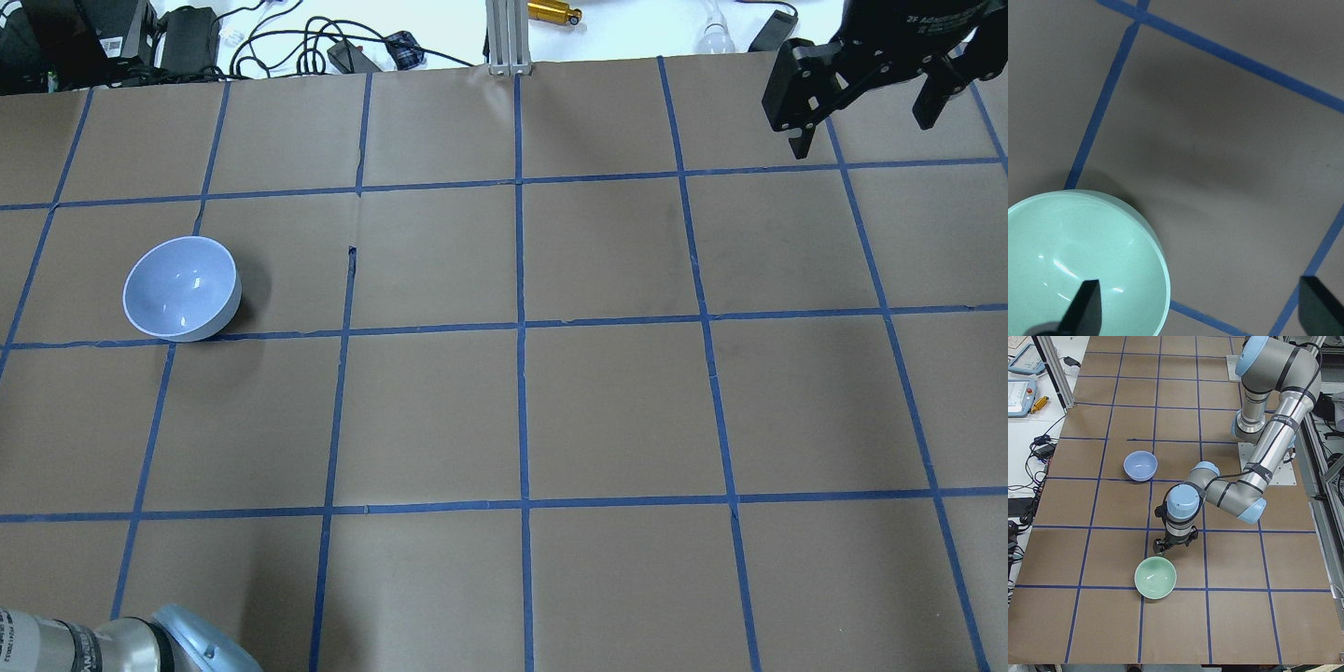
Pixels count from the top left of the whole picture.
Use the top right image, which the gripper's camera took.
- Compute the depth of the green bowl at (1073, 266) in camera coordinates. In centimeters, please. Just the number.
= 29.9
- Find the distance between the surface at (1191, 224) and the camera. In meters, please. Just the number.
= 0.297
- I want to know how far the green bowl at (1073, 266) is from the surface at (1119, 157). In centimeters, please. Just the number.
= 11.0
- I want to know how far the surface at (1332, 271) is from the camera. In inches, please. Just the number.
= 11.6
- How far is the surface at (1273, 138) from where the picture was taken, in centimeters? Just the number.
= 27.8
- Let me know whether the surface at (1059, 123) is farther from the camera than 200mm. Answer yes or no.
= yes
